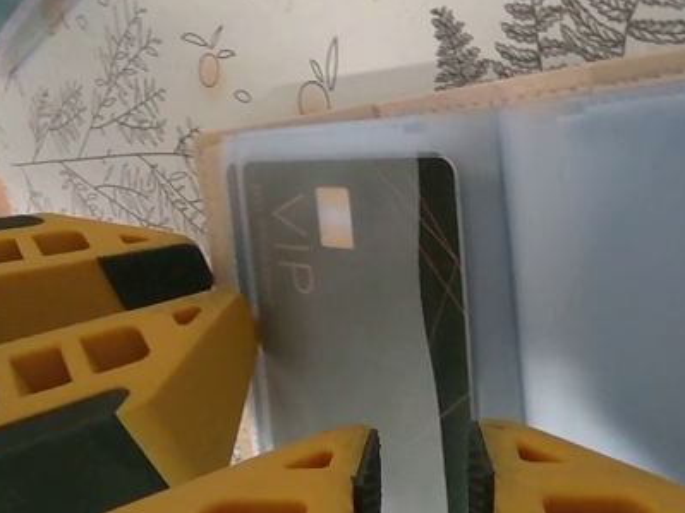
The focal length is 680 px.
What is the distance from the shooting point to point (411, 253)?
0.11m

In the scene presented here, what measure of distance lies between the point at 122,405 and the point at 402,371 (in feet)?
0.15

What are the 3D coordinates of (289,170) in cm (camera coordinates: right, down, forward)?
(-1.0, -1.6, 12.9)

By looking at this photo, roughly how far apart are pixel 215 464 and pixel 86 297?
46mm

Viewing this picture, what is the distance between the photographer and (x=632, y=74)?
89 millimetres

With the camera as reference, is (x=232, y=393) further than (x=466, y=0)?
Yes

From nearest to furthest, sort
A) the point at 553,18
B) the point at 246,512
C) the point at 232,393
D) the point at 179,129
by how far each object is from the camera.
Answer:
the point at 246,512 → the point at 553,18 → the point at 232,393 → the point at 179,129

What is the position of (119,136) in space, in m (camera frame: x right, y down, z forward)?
(-0.066, -0.036, 0.207)

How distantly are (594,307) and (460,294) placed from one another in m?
0.02

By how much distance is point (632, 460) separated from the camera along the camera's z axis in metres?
0.10

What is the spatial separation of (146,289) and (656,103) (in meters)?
0.11

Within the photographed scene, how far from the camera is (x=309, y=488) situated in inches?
2.95

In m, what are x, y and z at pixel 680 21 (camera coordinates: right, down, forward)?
(0.045, -0.031, 0.083)

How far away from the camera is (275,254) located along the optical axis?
13.8cm

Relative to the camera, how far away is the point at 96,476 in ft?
0.37

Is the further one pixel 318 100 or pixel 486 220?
pixel 318 100

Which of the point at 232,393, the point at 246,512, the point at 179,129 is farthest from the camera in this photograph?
the point at 179,129

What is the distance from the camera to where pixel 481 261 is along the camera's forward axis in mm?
105

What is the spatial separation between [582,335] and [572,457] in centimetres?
2.5

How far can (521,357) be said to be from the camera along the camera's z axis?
0.11 m

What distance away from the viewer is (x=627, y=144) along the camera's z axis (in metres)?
0.09

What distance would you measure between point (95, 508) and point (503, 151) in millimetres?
85

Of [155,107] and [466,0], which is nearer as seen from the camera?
[466,0]
